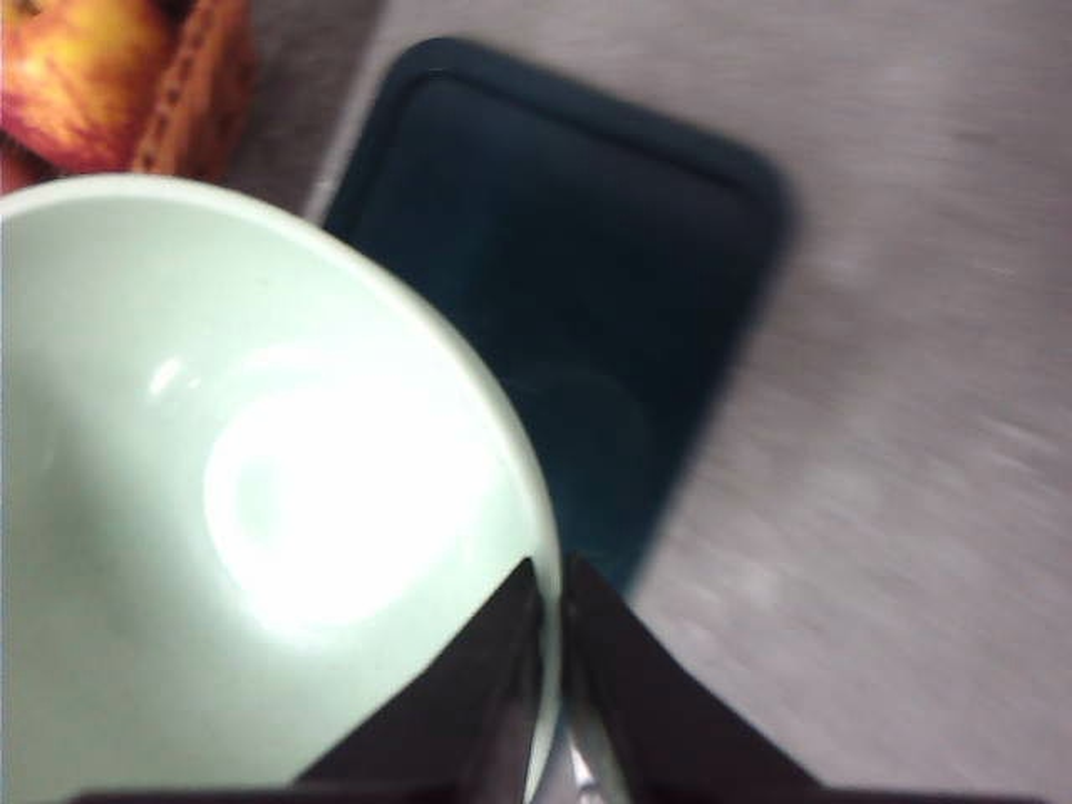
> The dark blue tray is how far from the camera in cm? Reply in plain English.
Looks like 26.7 centimeters.
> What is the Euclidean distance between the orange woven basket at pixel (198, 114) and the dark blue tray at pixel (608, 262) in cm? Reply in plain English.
~13.8 centimeters
